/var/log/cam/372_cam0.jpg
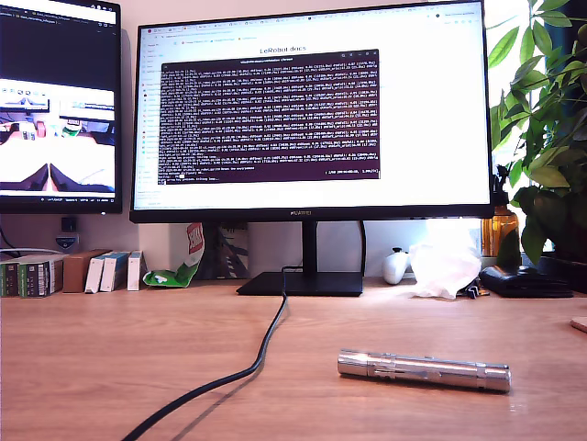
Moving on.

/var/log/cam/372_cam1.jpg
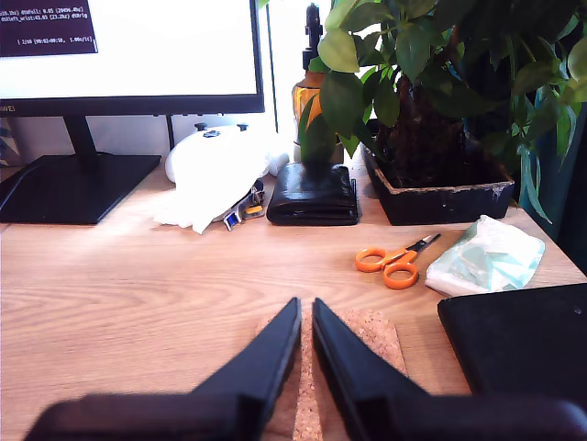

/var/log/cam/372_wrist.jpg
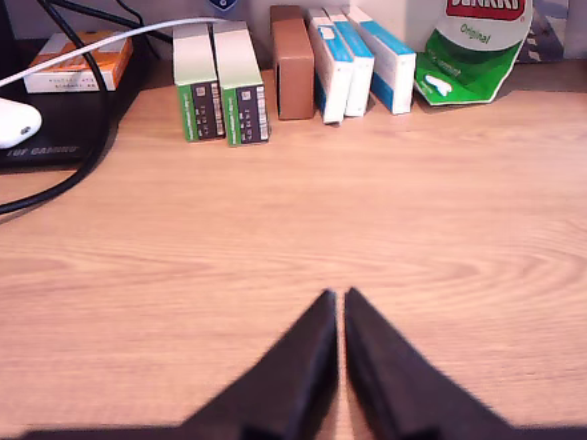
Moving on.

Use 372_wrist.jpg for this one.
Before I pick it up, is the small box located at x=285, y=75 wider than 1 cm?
Yes.
